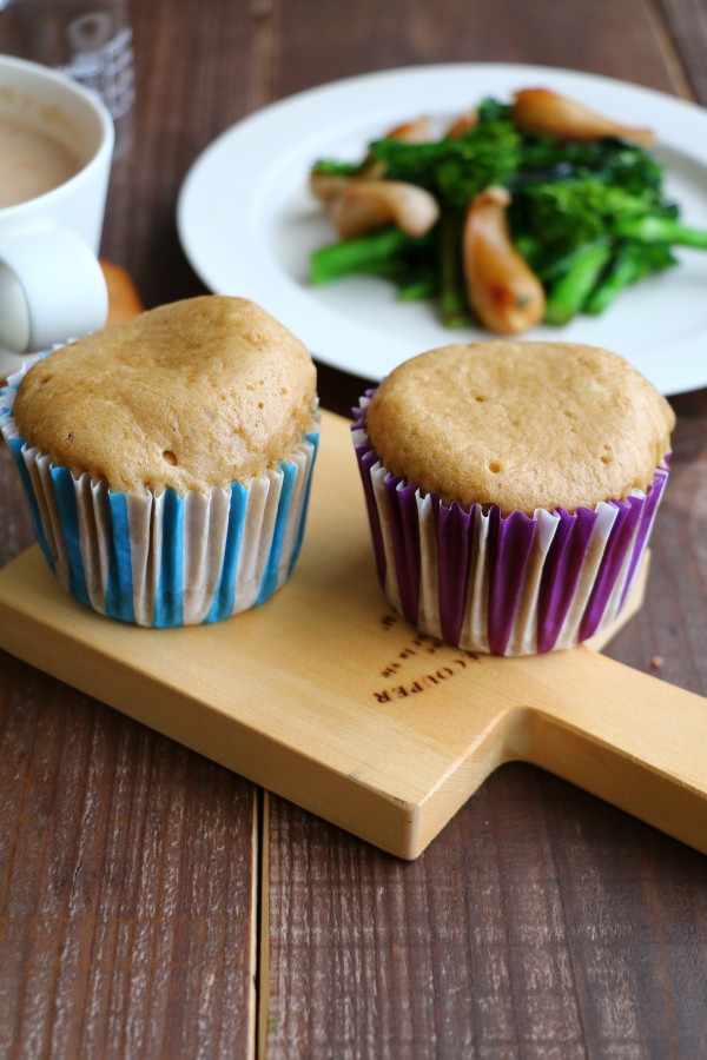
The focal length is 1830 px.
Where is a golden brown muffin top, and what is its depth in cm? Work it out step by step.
Position in the image: (520, 425)
Opposite edges: (367, 418), (671, 430)
Size in pixels = sqrt((671 - 367)^2 + (430 - 418)^2) = 304 px
True size ≈ 6.8 cm
Distance from the camera = focal length * true size / size in pixels = 1830 * 6.8 / 304 = 40.9 cm
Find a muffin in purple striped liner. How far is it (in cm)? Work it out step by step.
Position in the image: (513, 489)
Opposite edges: (444, 640), (579, 345)
Size in pixels = sqrt((579 - 444)^2 + (640 - 345)^2) = 324 px
True size ≈ 7.2 cm
Distance from the camera = focal length * true size / size in pixels = 1830 * 7.2 / 324 = 40.7 cm
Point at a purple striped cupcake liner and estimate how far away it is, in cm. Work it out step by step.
Position in the image: (502, 561)
Opposite edges: (372, 540), (632, 584)
Size in pixels = sqrt((632 - 372)^2 + (584 - 540)^2) = 264 px
True size ≈ 5.9 cm
Distance from the camera = focal length * true size / size in pixels = 1830 * 5.9 / 264 = 40.9 cm
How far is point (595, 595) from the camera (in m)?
0.417
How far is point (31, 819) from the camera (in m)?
0.402
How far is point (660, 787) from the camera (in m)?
0.395
